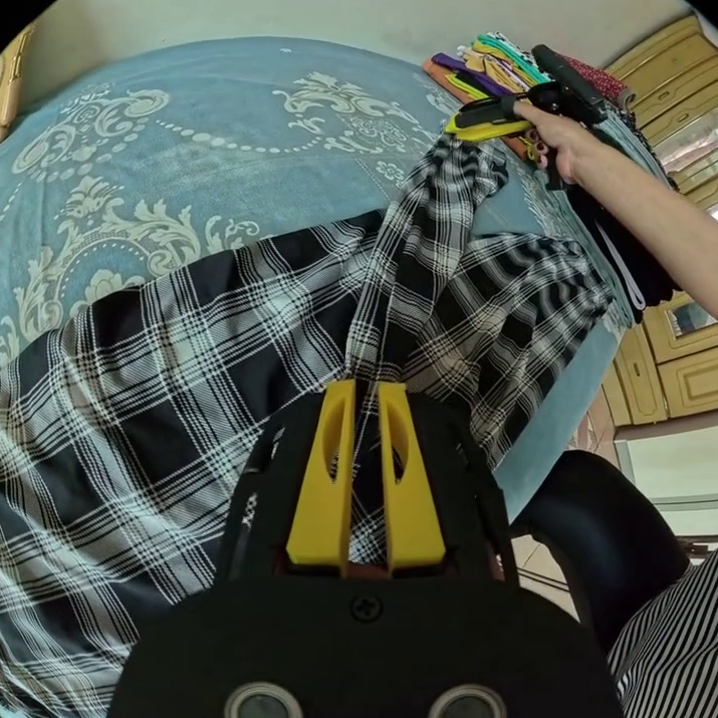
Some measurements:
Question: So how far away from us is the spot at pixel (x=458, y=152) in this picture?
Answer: Approximately 41.4 centimetres

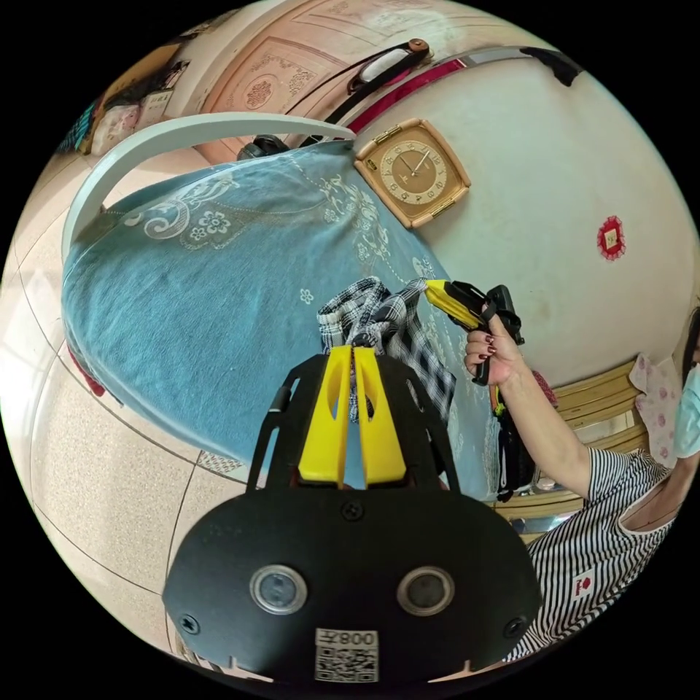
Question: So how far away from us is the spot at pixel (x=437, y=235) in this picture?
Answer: Approximately 87.3 centimetres

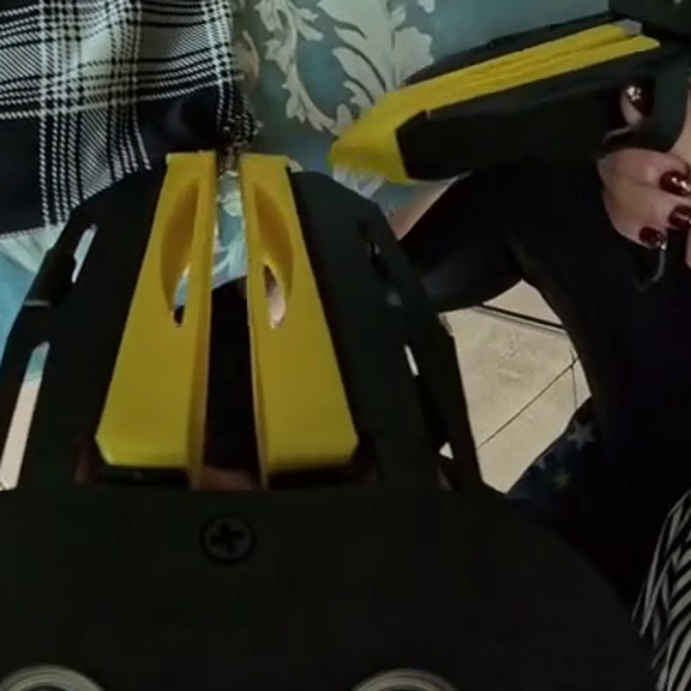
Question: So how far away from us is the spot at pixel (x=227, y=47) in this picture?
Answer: Approximately 17.2 centimetres

